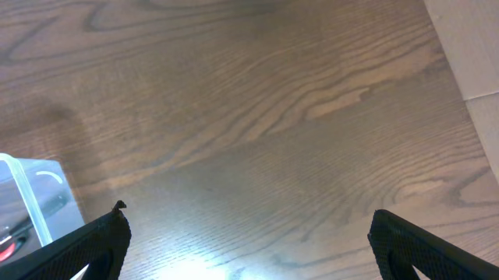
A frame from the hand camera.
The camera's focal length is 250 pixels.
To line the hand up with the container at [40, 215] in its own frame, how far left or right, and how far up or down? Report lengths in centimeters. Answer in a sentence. Move the gripper 23.8 cm left and 12.8 cm down.
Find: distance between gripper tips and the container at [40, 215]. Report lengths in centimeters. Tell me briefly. Looks like 30.9 cm.
